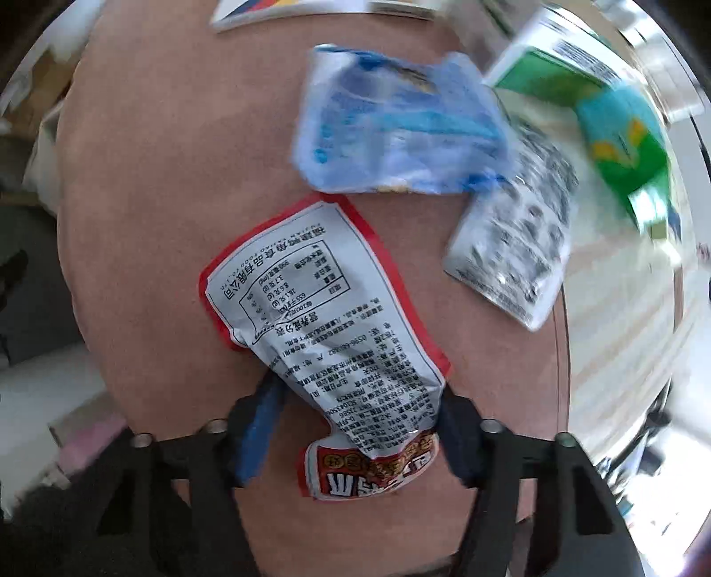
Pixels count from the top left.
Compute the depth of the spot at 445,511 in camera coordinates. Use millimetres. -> 166 millimetres
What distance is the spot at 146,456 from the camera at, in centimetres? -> 5.2 centimetres
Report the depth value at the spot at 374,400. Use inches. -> 4.1 inches
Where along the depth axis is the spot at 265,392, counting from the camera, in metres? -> 0.097 metres
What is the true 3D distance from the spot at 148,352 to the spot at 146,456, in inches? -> 4.8 inches
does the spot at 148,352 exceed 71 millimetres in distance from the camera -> Yep
